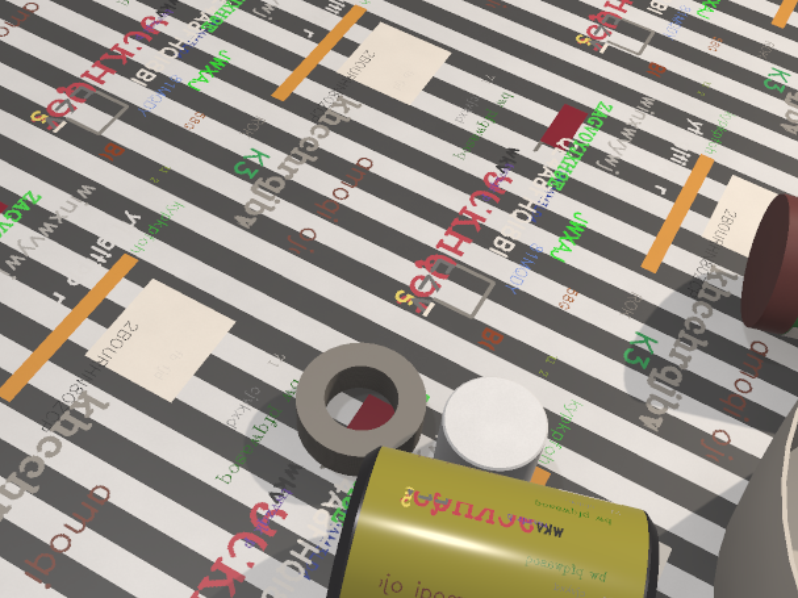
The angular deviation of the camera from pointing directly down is 35 degrees.
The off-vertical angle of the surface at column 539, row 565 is 79 degrees.
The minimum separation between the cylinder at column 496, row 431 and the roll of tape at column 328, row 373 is 0.8 cm.
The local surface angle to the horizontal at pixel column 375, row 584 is 41 degrees.
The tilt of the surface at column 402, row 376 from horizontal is 0 degrees.
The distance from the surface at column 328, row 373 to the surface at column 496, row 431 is 8.1 cm.
